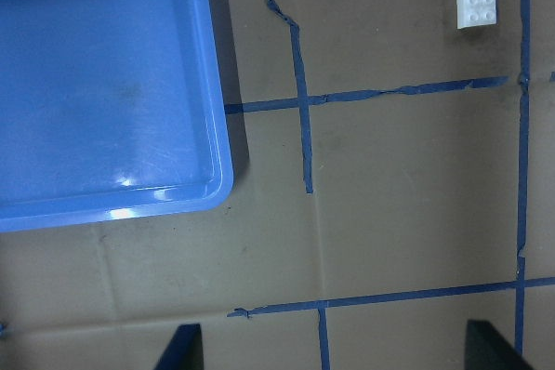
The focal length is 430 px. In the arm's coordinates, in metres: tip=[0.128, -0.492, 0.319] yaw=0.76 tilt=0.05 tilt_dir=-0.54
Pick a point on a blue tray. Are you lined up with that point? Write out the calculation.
Blue tray: pixel (114, 131)
Spot straight below the gripper: (306, 181)
Error right in the picture: about -0.205 m
Error up in the picture: about 0.061 m
Picture right, in the arm's axes = (cos(yaw), sin(yaw)) = (cos(0.76), sin(0.76)) = (0.725, 0.689)
Picture up, in the arm's axes = (-sin(yaw), cos(yaw)) = (-0.689, 0.725)
Move = error right * picture right + error up * picture up = -0.205 * (0.725, 0.689) + 0.061 * (-0.689, 0.725) = (-0.191, -0.097) m
New position = tip + move = (0.128, -0.492) + (-0.191, -0.097) = (-0.063, -0.589) m
Distance to move = sqrt((-0.191)^2 + (-0.097)^2) = 0.214 m
Lined up (within 0.02 m)? 0.214 >= 0.02, so no
